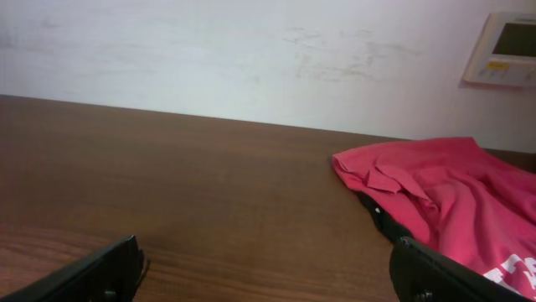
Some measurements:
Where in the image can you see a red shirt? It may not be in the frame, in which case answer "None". [435, 189]
